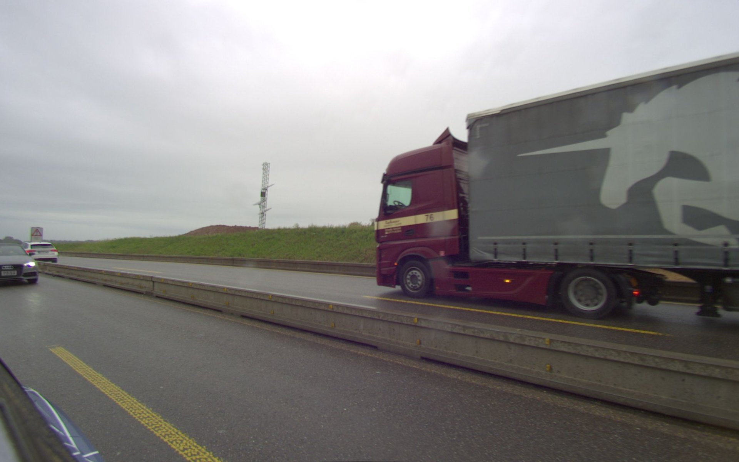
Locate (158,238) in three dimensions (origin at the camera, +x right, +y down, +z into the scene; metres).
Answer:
(-26.60, 1.11, 49.86)

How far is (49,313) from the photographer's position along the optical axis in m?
7.93

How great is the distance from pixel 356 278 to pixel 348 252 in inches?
422

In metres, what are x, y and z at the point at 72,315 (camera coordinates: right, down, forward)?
(-5.83, 1.66, 7.67)

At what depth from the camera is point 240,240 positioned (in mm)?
36327

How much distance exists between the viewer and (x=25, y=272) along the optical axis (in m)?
13.7

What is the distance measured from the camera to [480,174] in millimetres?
8155

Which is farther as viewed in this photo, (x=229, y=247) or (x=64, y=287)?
(x=229, y=247)

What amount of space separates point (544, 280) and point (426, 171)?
3.54 metres

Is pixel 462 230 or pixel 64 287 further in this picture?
pixel 64 287

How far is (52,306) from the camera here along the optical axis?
8684 mm

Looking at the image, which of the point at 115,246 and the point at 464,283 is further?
the point at 115,246

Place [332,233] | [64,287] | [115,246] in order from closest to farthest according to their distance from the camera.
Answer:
[64,287], [332,233], [115,246]

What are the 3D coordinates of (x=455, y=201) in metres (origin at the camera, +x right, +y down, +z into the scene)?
(2.03, -0.61, 8.57)

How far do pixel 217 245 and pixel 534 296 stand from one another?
34302 millimetres

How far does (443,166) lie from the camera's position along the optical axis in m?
8.78

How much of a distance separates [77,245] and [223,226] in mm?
26089

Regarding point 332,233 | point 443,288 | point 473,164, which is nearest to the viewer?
point 473,164

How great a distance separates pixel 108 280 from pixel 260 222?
40353 mm

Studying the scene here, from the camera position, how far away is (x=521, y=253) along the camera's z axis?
302 inches

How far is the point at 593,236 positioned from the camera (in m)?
6.78

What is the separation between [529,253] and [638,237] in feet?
5.93

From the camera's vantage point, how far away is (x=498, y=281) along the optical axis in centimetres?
789
